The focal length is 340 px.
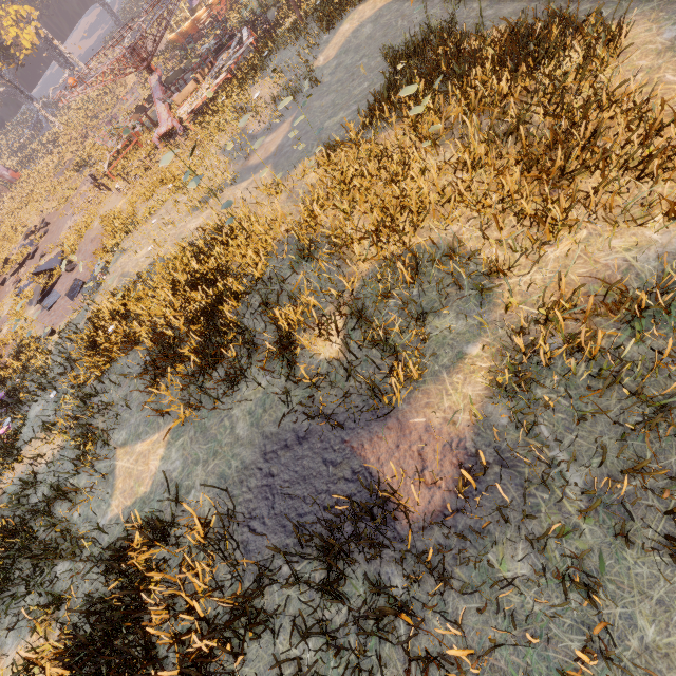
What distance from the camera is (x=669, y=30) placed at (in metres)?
4.79

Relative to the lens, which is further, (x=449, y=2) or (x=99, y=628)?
(x=449, y=2)

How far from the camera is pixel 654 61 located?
4652mm

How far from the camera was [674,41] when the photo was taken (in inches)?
183

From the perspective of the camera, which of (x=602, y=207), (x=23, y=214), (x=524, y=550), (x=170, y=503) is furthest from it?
(x=23, y=214)

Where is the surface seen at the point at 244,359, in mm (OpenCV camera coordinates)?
(-1623, 376, 5867)

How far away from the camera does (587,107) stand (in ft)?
15.9

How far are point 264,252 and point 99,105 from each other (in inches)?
2136

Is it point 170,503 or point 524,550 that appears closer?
point 524,550

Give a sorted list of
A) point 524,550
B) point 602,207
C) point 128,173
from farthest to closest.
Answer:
point 128,173 → point 602,207 → point 524,550

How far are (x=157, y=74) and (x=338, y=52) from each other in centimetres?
1405

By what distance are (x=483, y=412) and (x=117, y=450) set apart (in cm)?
633

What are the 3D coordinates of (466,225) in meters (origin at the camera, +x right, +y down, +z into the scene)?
(1.88, -1.65, 4.95)

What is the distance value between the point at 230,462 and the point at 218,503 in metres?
0.69

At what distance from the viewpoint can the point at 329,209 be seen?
21.9 feet

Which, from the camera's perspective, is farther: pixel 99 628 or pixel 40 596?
pixel 40 596

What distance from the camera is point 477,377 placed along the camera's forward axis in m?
3.93

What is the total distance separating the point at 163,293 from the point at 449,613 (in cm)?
780

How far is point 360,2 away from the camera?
39.3 ft

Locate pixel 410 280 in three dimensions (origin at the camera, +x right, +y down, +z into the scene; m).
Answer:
(0.99, -0.78, 4.61)

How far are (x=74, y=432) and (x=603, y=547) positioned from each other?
8.27 metres

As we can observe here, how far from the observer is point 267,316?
5.61m

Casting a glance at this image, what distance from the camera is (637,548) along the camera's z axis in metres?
2.66
